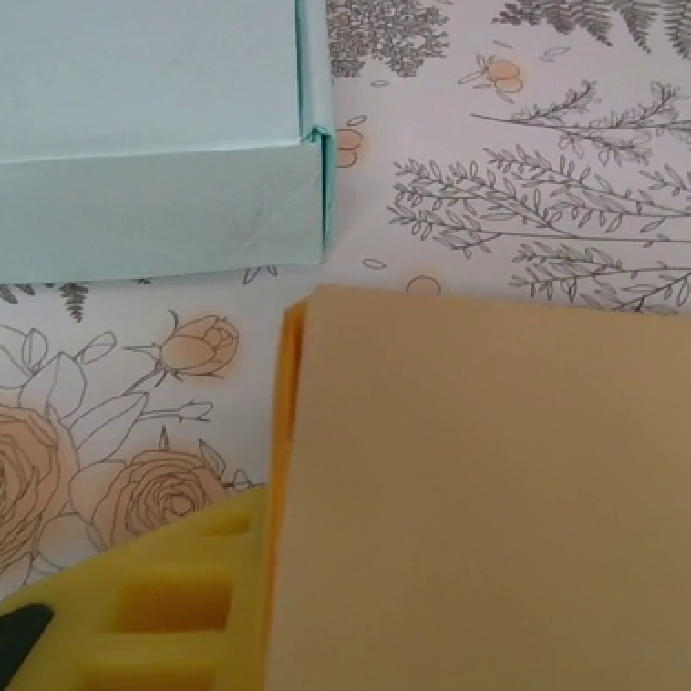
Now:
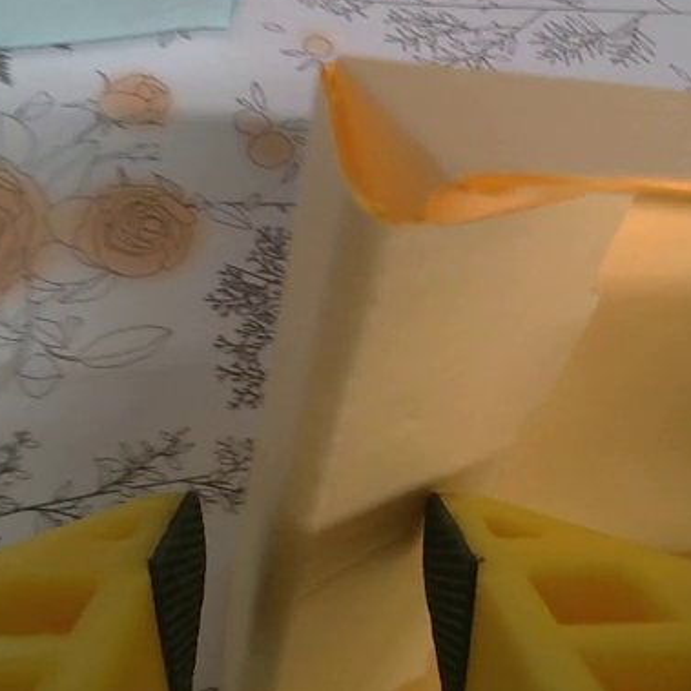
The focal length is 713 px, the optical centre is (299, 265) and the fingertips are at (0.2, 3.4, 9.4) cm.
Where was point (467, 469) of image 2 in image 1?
out of view
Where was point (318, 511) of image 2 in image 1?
out of view
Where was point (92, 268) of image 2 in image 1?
[100, 552]
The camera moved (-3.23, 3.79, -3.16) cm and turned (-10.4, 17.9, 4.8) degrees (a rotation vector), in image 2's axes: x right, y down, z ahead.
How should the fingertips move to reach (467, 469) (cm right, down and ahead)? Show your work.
In image 1: out of view, so can't triangulate
Depth ≈ 9.3 cm
Right of the camera = (x - centre x) · depth / focal length = (467 - 299) · 9.3 / 713 = 2.2 cm
Down from the camera = (y - centre y) · depth / focal length = (469 - 265) · 9.3 / 713 = 2.7 cm
From the fingertips = (right, down, depth) - fingertips = (2.2, 2.7, 9.3) - (0.2, 3.4, 9.4) = (2.0, -0.7, -0.1) cm
Would the fingertips close on that exact spot? maybe
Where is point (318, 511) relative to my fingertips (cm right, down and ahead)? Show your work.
In image 1: out of view, so can't triangulate
Depth ≈ 8.3 cm
Right of the camera = (x - centre x) · depth / focal length = (318 - 299) · 8.3 / 713 = 0.2 cm
Down from the camera = (y - centre y) · depth / focal length = (511 - 265) · 8.3 / 713 = 2.9 cm
From the fingertips = (right, down, depth) - fingertips = (0.2, 2.9, 8.3) - (0.2, 3.4, 9.4) = (0.0, -0.5, -1.1) cm
Would the fingertips close on that exact spot? yes
